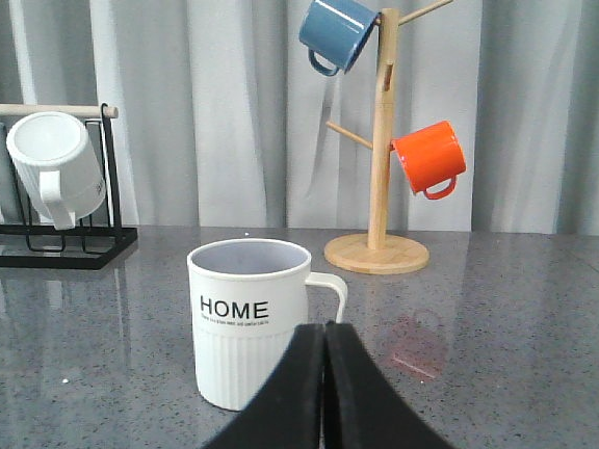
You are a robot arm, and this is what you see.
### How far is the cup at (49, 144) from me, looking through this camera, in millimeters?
542 millimeters.

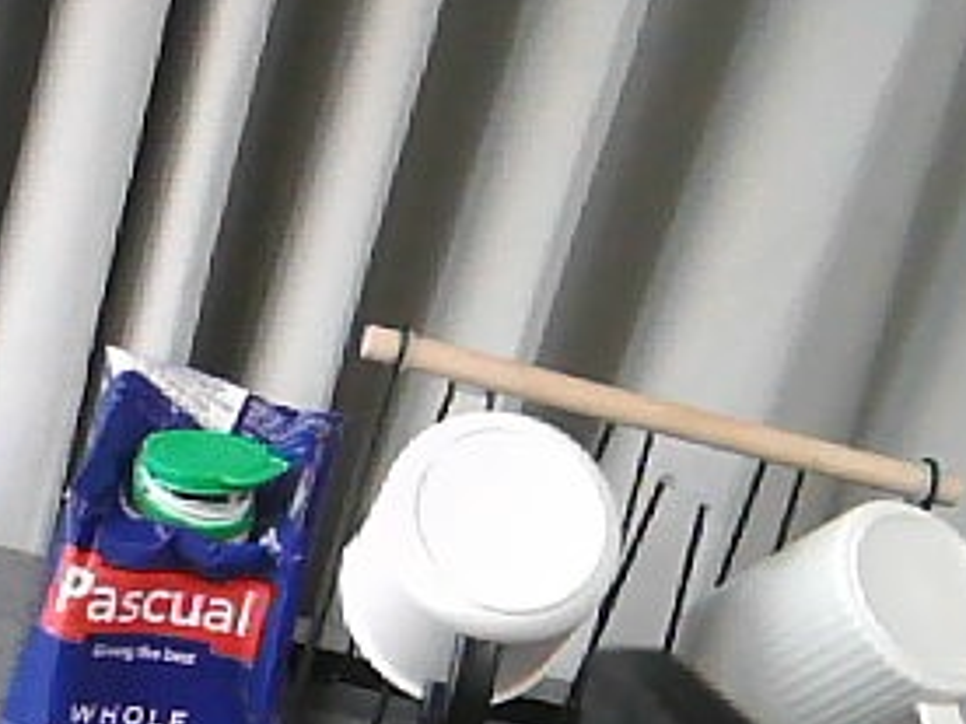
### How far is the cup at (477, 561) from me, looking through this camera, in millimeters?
602 millimeters.

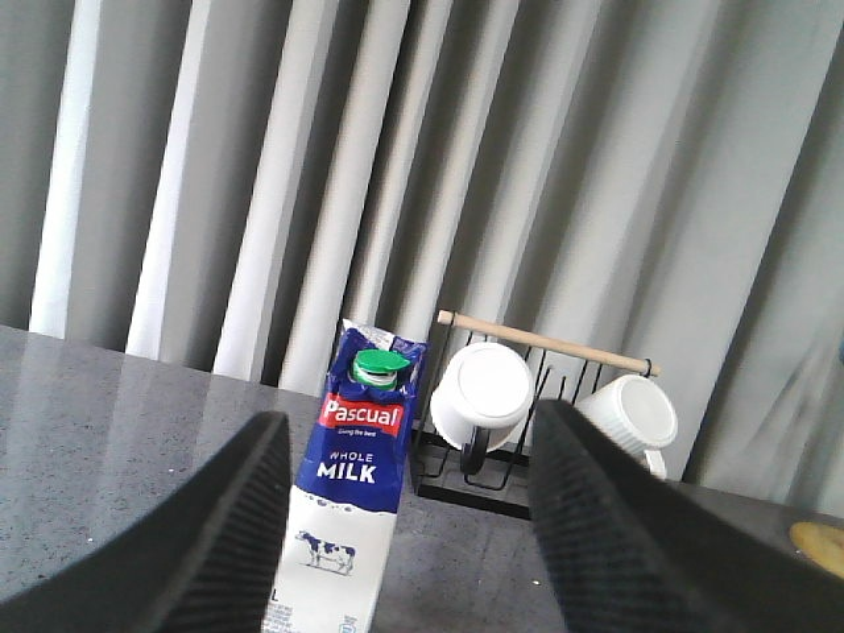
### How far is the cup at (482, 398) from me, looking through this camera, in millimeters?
611 millimeters.

